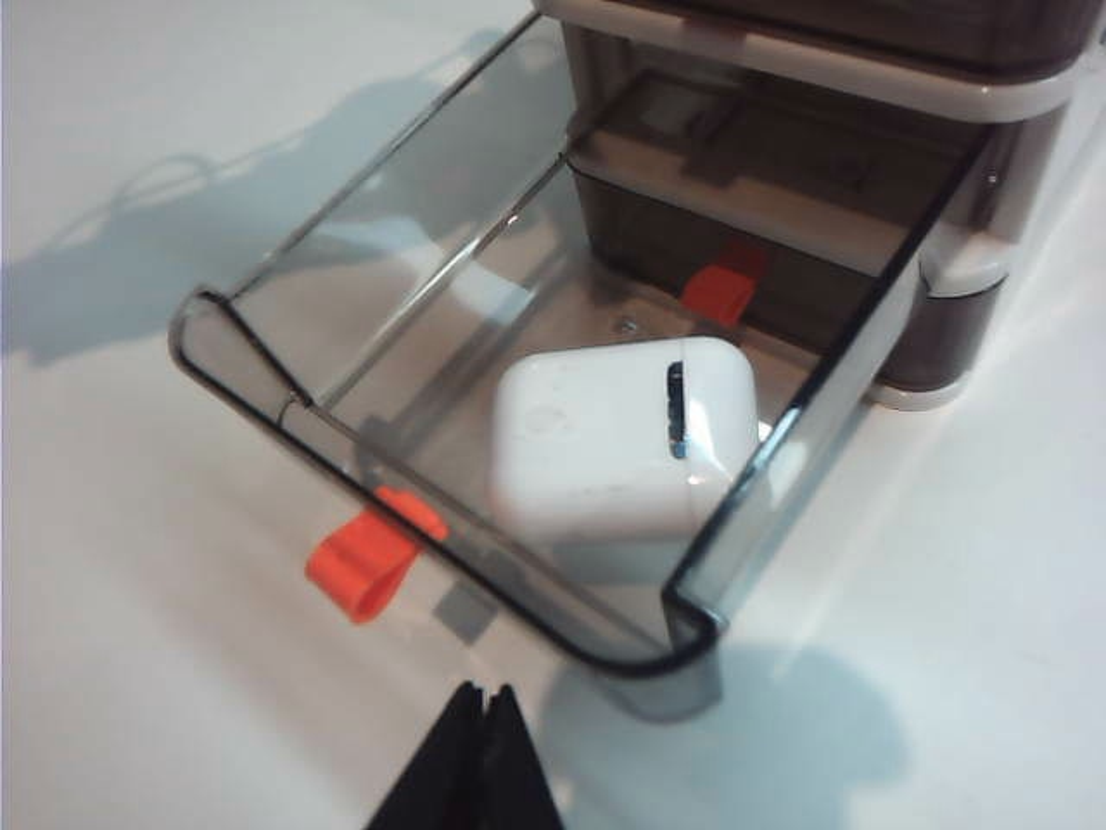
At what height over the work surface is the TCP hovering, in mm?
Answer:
approx. 107 millimeters
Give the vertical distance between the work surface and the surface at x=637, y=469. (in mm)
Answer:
approx. 71 millimeters
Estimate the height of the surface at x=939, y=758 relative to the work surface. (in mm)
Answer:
approx. 0 millimeters
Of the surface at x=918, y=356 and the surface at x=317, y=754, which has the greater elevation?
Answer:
the surface at x=918, y=356
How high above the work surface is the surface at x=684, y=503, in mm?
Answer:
approx. 68 millimeters
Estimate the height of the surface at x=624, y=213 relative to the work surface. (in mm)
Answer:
approx. 37 millimeters
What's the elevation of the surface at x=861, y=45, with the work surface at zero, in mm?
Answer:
approx. 106 millimeters
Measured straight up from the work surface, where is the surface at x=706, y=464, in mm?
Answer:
approx. 71 millimeters
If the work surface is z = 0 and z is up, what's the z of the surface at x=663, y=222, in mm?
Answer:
approx. 40 millimeters
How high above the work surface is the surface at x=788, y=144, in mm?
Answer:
approx. 60 millimeters
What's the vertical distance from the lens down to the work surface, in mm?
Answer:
approx. 203 millimeters
